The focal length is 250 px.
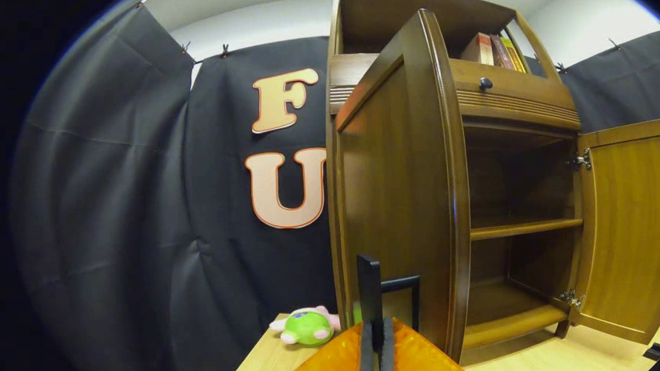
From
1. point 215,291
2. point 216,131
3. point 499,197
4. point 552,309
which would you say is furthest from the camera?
point 216,131

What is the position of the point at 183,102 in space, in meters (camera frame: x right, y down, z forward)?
(-0.704, -0.452, 0.948)

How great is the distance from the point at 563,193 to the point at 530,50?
3.895 ft

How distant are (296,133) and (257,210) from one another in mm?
389

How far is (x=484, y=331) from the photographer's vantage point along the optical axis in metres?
0.407

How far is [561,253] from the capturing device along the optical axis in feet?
1.356

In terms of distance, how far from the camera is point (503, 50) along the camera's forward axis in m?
0.547

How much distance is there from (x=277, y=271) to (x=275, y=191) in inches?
15.02

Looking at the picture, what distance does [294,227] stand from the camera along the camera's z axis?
97.3 cm

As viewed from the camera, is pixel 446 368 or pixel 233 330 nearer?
pixel 446 368

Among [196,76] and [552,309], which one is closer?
[552,309]

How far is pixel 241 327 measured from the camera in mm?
922

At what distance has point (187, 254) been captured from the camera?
82.2 cm

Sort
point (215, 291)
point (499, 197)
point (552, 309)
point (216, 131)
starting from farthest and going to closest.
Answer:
1. point (216, 131)
2. point (215, 291)
3. point (499, 197)
4. point (552, 309)

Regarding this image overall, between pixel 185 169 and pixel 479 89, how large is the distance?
1.051m

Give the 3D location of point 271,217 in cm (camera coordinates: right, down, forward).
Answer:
(-24.0, 14.4, 98.0)

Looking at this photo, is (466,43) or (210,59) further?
(210,59)

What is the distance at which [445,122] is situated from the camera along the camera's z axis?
0.125 metres

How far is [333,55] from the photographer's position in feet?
1.415

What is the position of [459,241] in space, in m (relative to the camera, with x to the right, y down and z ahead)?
(0.069, 0.034, 0.115)

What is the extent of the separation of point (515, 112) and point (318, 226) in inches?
31.59

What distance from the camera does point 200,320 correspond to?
758mm

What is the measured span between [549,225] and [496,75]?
387mm
